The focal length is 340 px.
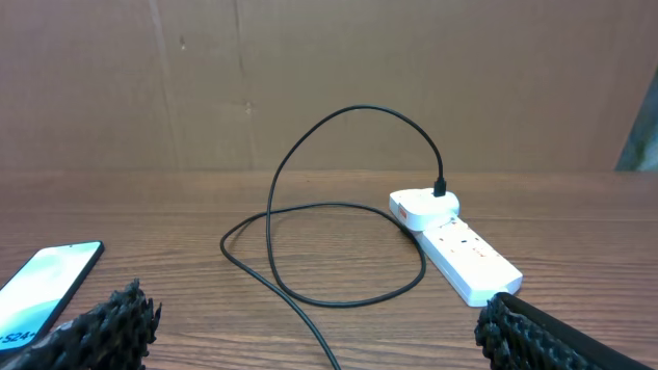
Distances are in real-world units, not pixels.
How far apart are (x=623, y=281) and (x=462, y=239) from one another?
0.17m

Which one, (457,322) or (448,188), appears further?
(448,188)

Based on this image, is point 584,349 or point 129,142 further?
point 129,142

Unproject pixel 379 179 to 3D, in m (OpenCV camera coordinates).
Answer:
(0.089, -0.010, 0.594)

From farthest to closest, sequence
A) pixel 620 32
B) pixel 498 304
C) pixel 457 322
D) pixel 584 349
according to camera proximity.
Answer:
pixel 620 32
pixel 457 322
pixel 498 304
pixel 584 349

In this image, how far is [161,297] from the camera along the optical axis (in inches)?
13.65

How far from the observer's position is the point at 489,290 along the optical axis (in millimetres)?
320

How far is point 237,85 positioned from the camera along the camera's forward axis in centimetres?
58.6

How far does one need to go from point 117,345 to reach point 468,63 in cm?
59.9

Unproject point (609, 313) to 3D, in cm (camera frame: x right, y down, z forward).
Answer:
(26.5, 12.1, 31.9)

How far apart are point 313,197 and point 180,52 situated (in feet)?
1.10

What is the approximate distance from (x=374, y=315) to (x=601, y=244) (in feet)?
1.01

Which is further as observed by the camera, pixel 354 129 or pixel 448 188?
pixel 354 129

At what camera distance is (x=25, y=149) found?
655mm

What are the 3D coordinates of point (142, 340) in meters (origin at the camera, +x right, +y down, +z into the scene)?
(-0.049, 0.041, 0.088)

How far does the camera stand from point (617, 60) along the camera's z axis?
21.22 inches

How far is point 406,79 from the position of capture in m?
0.57

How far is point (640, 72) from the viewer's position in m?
0.54

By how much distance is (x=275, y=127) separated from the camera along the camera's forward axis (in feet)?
2.01

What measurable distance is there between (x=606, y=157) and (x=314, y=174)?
0.53m

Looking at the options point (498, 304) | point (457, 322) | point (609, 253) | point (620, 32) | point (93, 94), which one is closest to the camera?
point (498, 304)

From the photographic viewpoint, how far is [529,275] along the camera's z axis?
0.36 m

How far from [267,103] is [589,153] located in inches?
22.92
